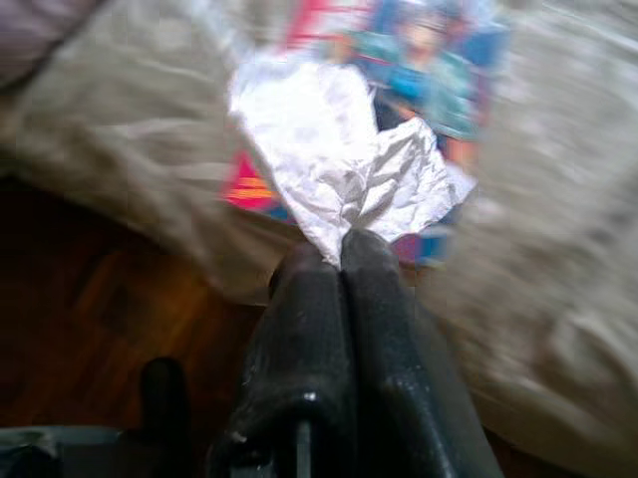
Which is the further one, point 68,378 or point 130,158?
point 68,378

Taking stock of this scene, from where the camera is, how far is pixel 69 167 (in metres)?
0.298

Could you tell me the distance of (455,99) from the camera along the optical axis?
0.886 ft

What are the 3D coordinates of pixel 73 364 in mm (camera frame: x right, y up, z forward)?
(-514, -273, 839)

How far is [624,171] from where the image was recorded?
0.852ft

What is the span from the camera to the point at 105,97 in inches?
11.33

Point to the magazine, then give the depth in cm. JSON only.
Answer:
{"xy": [439, 61], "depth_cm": 27.2}

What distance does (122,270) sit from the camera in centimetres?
85.2

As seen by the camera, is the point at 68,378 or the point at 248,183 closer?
the point at 248,183

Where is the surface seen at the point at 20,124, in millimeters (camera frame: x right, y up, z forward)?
(-222, 83, 298)

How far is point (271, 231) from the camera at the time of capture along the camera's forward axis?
0.881 ft

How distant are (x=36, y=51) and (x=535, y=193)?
14.52 inches

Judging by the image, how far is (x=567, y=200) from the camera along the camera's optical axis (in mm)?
259

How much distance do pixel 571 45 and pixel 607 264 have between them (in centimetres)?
15.3

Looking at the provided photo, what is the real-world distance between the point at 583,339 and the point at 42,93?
1.354 feet

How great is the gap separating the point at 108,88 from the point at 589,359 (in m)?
0.380

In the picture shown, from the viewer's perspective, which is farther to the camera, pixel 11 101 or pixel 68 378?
pixel 68 378

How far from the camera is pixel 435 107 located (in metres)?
0.268
